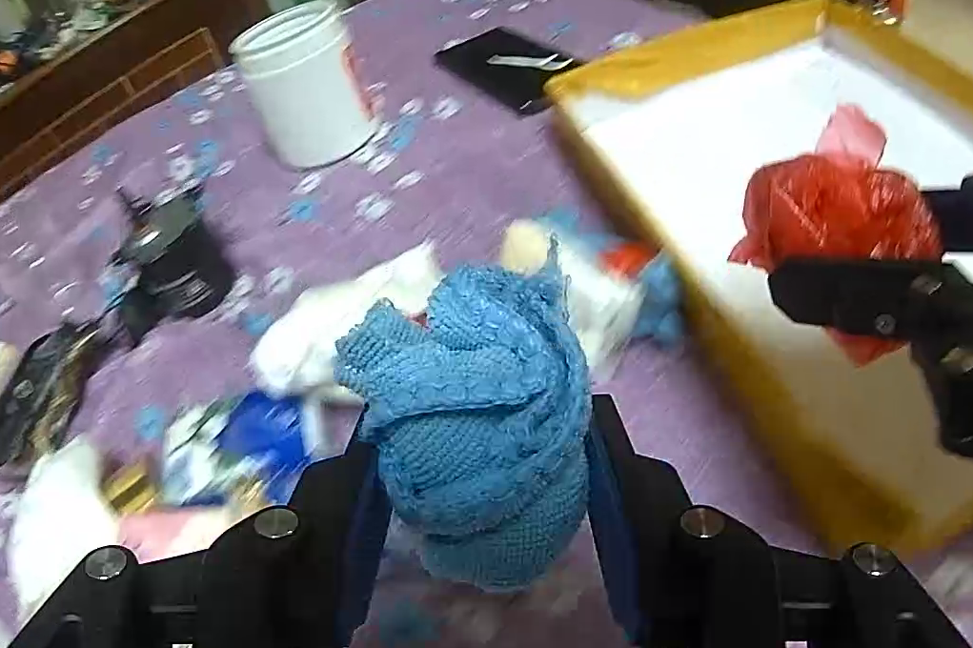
> Do you think the bunched blue knit cloth at column 477, row 425 is too wide for the gripper fingers if they open to 0.8 inches? True or false?
True
> Picture-wise, does getting the bunched blue knit cloth at column 477, row 425 to the white tub at column 305, row 81 require moving it down or up?
Up
> Compared to the bunched blue knit cloth at column 477, row 425, is the white tub at column 305, row 81 more to the left or to the right in this photo?
Left
> I need the image direction: is the flat black case at column 506, row 69 up or down from the bunched blue knit cloth at column 477, row 425 in this shot?
Up
> The flat black case at column 506, row 69 is fixed in place. Closer to the camera or farther from it: which way does the bunched blue knit cloth at column 477, row 425 have to go to reach it?
Farther
> Does the white tub at column 305, row 81 lie closer to the camera than the bunched blue knit cloth at column 477, row 425, or farther from it?
Farther
> To put the flat black case at column 506, row 69 where the white tub at column 305, row 81 is, should it go right or left in the photo?
Left
